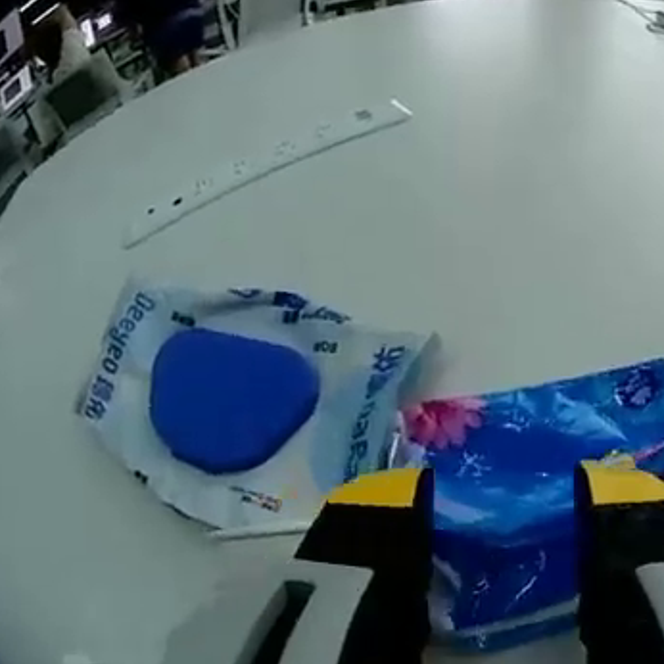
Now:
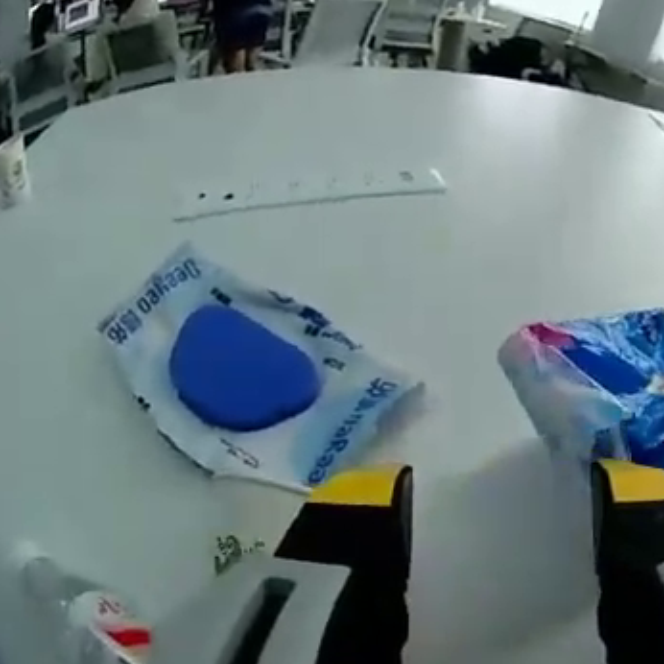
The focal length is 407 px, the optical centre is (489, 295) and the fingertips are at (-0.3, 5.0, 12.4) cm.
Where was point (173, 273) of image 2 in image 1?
[127, 316]
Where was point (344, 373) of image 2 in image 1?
[340, 354]
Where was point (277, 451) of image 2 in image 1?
[294, 479]
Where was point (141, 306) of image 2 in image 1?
[107, 367]
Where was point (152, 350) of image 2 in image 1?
[131, 411]
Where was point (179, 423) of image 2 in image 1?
[181, 484]
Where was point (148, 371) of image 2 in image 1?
[135, 437]
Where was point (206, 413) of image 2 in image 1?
[205, 462]
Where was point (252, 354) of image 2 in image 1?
[234, 371]
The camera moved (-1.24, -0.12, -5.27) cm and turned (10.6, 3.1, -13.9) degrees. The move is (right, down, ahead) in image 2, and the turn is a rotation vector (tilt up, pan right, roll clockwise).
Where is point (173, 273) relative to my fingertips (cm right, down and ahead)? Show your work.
Same point in image 1: (127, 316)
Lens distortion: too large to triangulate
Depth by eye: about 22.7 cm
Right of the camera: about -22.7 cm
Down from the camera: about -1.6 cm
Offset = (right, down, depth) - fingertips = (-22.7, -1.6, 22.7) - (-0.3, 5.0, 12.4) = (-22.4, -6.6, 10.3) cm
Would closing now pinch that exact spot? no
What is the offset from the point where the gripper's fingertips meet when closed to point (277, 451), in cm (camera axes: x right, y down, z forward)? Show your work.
Same point in image 1: (294, 479)
Lens distortion: too large to triangulate
Depth by eye: about 18.1 cm
Right of the camera: about -11.1 cm
Down from the camera: about 8.2 cm
Offset = (right, down, depth) - fingertips = (-11.1, 8.2, 18.1) - (-0.3, 5.0, 12.4) = (-10.8, 3.2, 5.7) cm
Would closing now pinch that exact spot? no
